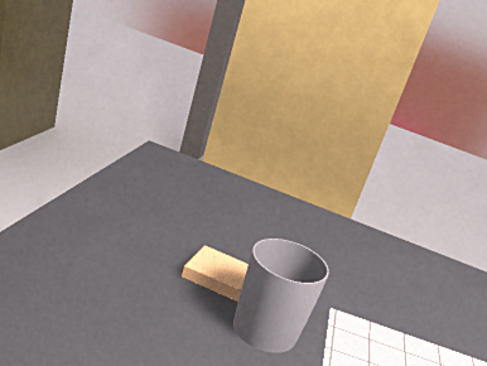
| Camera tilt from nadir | 67° |
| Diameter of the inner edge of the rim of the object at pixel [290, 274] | 2.3 inches |
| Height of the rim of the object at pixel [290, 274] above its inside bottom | 2.5 inches |
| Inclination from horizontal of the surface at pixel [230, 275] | 0° |
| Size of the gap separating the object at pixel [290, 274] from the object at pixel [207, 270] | 0.3 inches |
